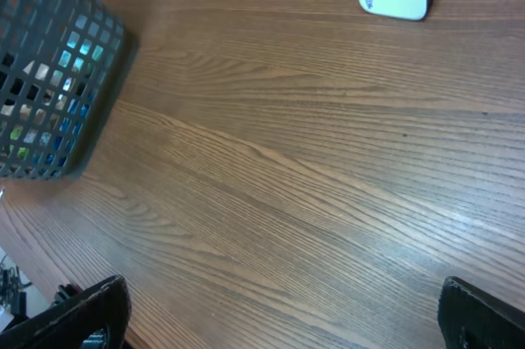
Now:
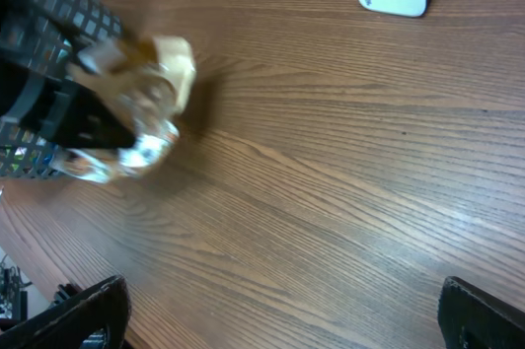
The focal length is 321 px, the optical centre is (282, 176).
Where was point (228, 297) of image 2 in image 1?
[229, 298]
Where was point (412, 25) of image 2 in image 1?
[413, 28]
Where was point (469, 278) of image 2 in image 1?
[469, 279]
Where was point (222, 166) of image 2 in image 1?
[223, 167]
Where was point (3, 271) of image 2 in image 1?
[2, 272]
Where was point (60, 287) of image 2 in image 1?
[61, 287]
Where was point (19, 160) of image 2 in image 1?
[21, 160]
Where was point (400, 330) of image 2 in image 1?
[400, 331]
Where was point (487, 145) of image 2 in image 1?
[488, 147]
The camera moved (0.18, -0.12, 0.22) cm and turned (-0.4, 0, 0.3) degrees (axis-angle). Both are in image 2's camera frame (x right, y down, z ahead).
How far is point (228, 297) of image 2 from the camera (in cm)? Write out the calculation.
Same point in image 1: (229, 298)
Lens distortion: small
With the camera's turn undone = (229, 298) rotated by (0.4, 0, -0.3) degrees = (230, 296)
Parallax in x = 230 - 228 = 2 px, too small to triangulate
Depth ≈ 44.3 cm
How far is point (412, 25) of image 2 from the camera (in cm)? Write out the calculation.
Same point in image 1: (413, 28)
Lens distortion: small
With the camera's turn undone = (413, 28) rotated by (0.4, 0, -0.3) degrees = (413, 25)
Parallax in x = 413 - 412 = 1 px, too small to triangulate
Depth ≈ 39.5 cm
